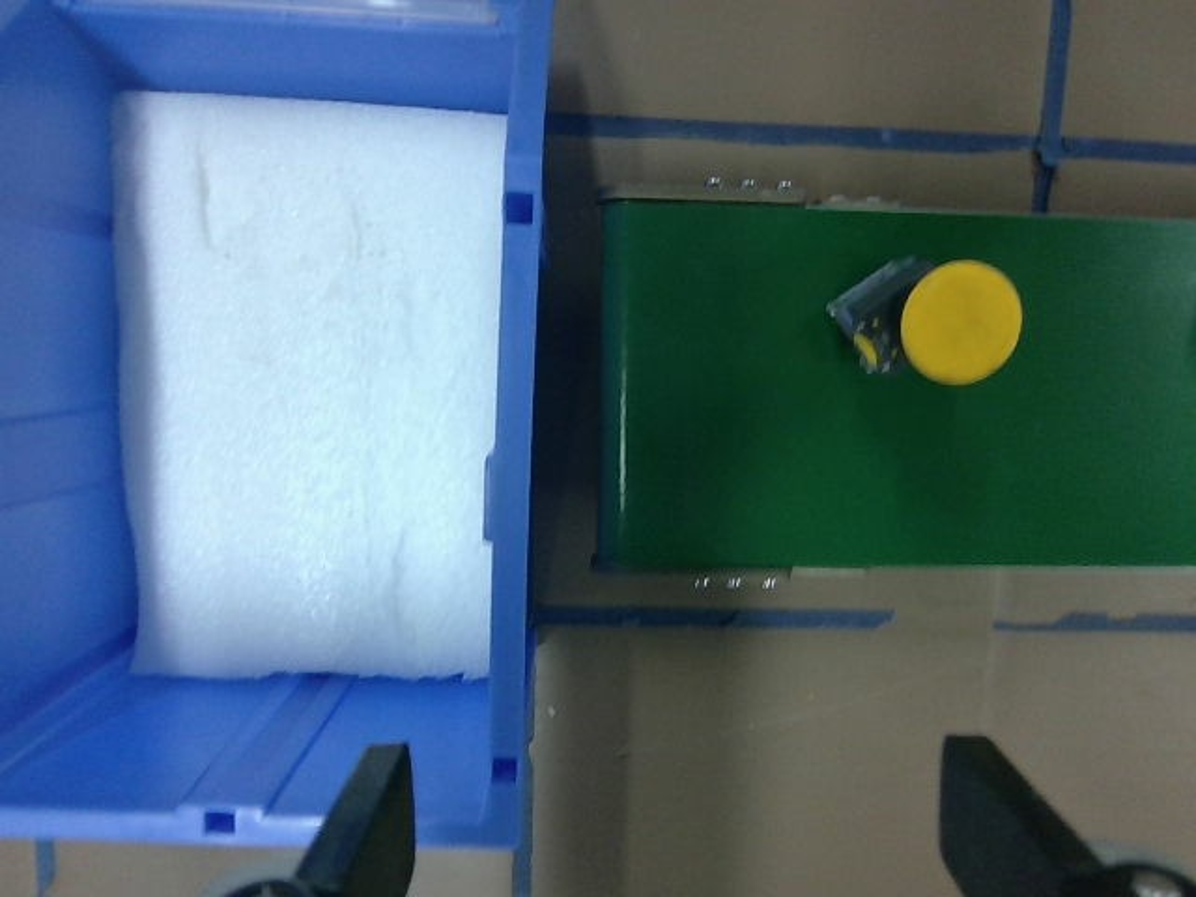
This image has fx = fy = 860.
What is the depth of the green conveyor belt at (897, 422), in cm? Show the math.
Actual size ≈ 14.2 cm
Opposite edges: (897, 212), (897, 563)
Size in the image = 563 - 212 = 351 px
Distance = focal length · actual size / size in the image = 860 · 14.2 / 351 = 34.8 cm
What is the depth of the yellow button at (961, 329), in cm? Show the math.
Actual size ≈ 4.4 cm
Opposite edges: (961, 260), (961, 384)
Size in the image = 384 - 260 = 124 px
Distance = focal length · actual size / size in the image = 860 · 4.4 / 124 = 30.5 cm
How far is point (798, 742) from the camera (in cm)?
43.9
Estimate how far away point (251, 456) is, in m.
0.384
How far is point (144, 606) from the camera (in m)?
0.374
